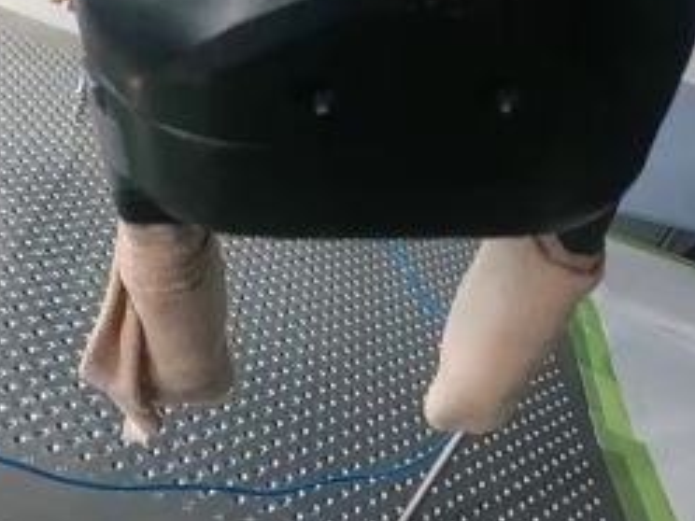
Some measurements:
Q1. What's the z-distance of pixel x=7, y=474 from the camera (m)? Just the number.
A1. 0.478

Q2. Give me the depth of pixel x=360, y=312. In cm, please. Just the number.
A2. 76.1

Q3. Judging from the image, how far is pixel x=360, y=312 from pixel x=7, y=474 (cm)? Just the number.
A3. 36.1

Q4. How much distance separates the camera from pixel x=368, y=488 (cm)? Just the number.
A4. 58.2

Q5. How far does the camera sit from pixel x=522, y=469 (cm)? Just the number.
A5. 66.3

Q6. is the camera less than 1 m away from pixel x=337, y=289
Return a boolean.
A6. true

